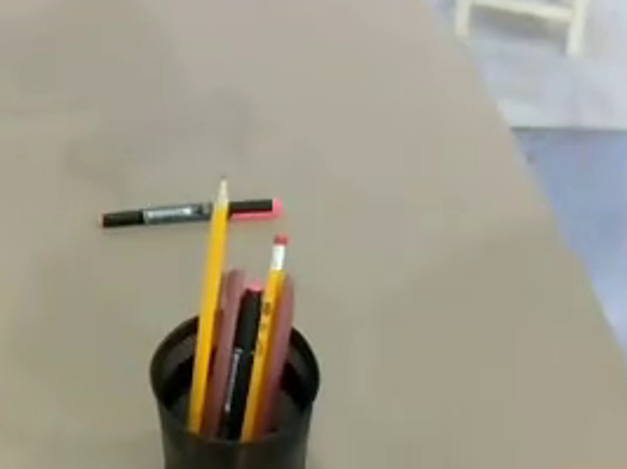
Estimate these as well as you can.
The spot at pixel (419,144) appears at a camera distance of 72.4 centimeters.
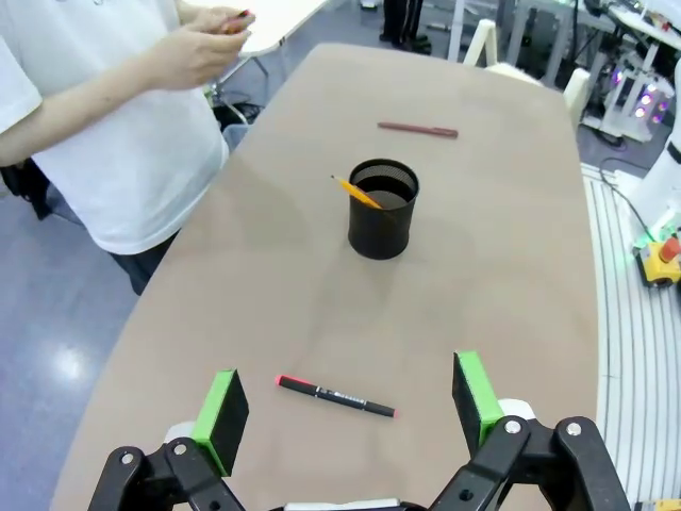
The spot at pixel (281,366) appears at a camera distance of 42.5 centimeters.
